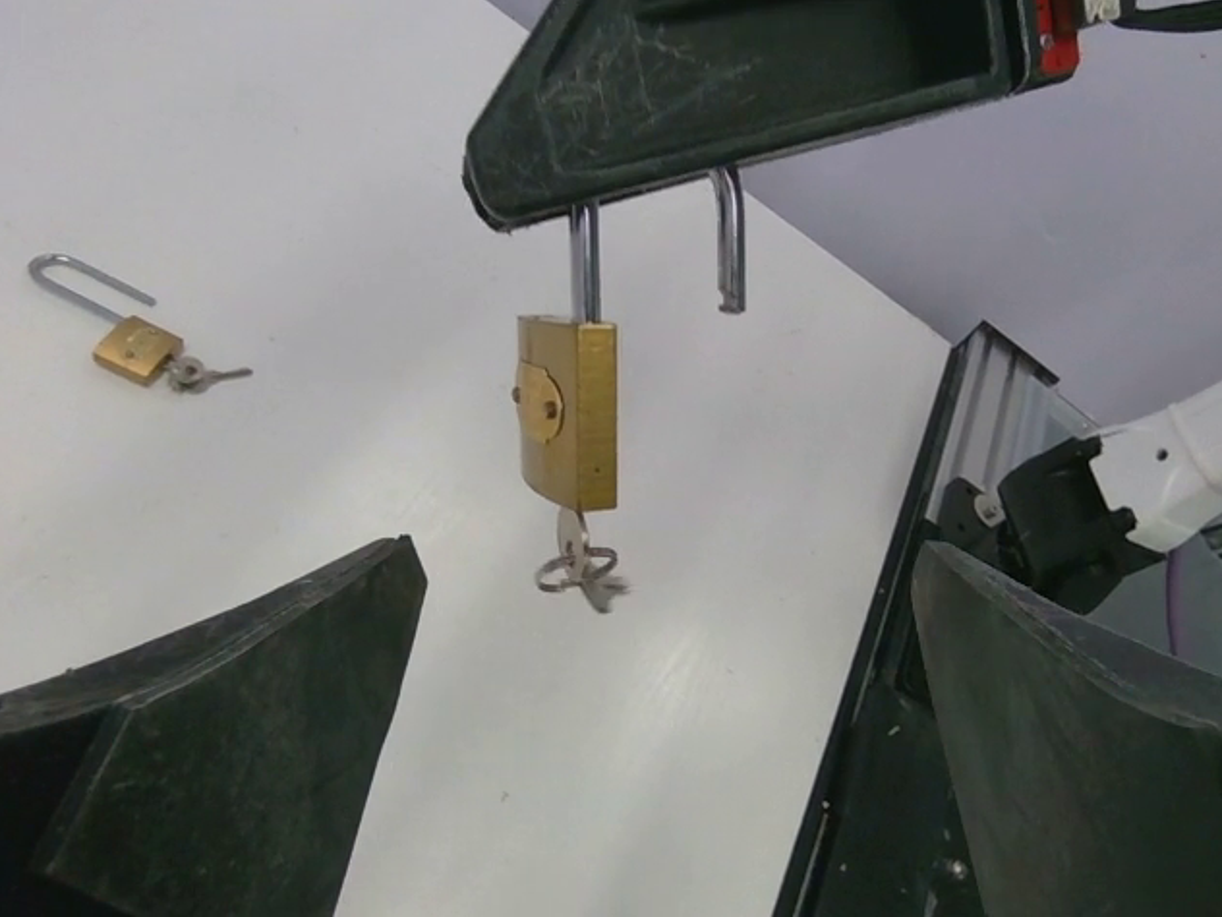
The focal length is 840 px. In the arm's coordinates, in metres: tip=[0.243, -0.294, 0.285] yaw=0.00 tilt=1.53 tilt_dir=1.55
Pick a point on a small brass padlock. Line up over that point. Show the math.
Small brass padlock: pixel (571, 413)
Spot straight below the gripper: (402, 852)
Offset right in the image ≈ -0.025 m, ignoring height (the point only appears right of the landing spot because of the viewpoint)
Offset up in the image ≈ 0.012 m
Image right, in the arm's axes = (cos(yaw), sin(yaw)) = (cos(0.00), sin(0.00)) = (1.000, 0.000)
Image up, in the arm's axes = (-sin(yaw), cos(yaw)) = (0.000, 1.000)
Move = offset right × image right + offset up × image up = -0.025 × (1.000, 0.000) + 0.012 × (0.000, 1.000) = (-0.025, 0.012) m
New position = tip + move = (0.243, -0.294) + (-0.025, 0.012) = (0.218, -0.282) m
Distance to move = √((-0.025)² + 0.012²) = 0.028 m
Lined up before moving (within 0.02 m)? 0.028 ≥ 0.02, so no
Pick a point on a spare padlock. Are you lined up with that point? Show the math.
Spare padlock: pixel (134, 345)
Spot straight below the gripper: (402, 852)
Offset right in the image ≈ -0.174 m
Offset up in the image ≈ 0.205 m
Image right, in the arm's axes = (cos(yaw), sin(yaw)) = (cos(0.00), sin(0.00)) = (1.000, 0.000)
Image up, in the arm's axes = (-sin(yaw), cos(yaw)) = (0.000, 1.000)
Move = offset right × image right + offset up × image up = -0.174 × (1.000, 0.000) + 0.205 × (0.000, 1.000) = (-0.174, 0.205) m
New position = tip + move = (0.243, -0.294) + (-0.174, 0.205) = (0.069, -0.089) m
Distance to move = √((-0.174)² + 0.205²) = 0.269 m
Lined up (within 0.02 m)? 0.269 ≥ 0.02, so no
